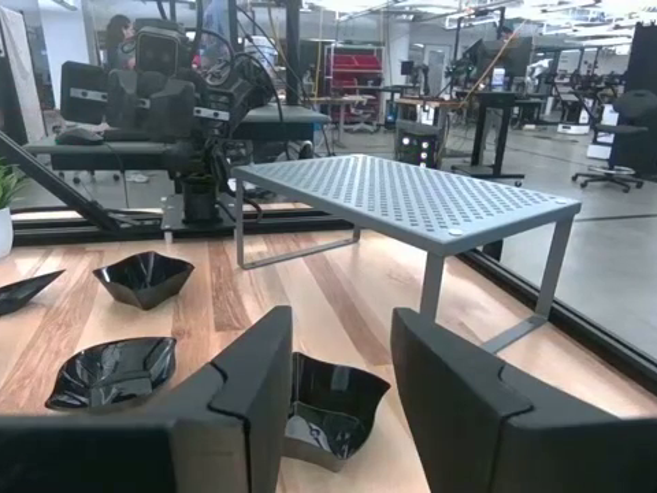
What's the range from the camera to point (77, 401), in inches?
Maybe 12.1 in.
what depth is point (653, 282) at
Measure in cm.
264.9 cm.
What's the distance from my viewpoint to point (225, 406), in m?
Around 0.060 m.
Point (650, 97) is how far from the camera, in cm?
Roughly 465.1 cm from the viewpoint.
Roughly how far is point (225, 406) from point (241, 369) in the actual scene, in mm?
Straight line: 12 mm.
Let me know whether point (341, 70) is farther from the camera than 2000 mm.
yep
